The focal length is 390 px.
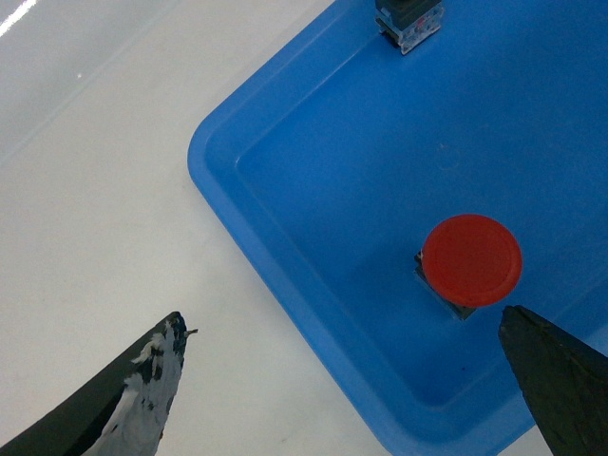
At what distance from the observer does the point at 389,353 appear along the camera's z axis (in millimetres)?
220

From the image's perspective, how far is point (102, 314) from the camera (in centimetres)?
28.9

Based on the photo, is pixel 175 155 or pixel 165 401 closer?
pixel 165 401

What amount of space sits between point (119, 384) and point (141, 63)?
0.35m

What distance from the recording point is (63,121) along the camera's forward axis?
35.8 cm

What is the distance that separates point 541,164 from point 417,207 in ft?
0.24

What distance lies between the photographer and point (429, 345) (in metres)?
0.21

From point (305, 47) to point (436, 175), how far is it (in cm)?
12.4

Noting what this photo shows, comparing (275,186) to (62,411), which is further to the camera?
(275,186)

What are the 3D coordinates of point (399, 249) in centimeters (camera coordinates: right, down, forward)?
(5.3, 0.7, 23.5)

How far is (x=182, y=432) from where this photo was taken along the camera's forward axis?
0.812 ft

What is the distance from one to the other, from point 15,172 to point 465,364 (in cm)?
41.5

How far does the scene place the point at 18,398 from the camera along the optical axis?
0.956ft

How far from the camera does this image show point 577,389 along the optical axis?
7.8cm

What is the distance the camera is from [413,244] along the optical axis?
0.23 m

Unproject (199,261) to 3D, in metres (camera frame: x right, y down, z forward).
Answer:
(-0.082, 0.018, 0.275)

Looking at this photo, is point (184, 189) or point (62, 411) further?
point (184, 189)
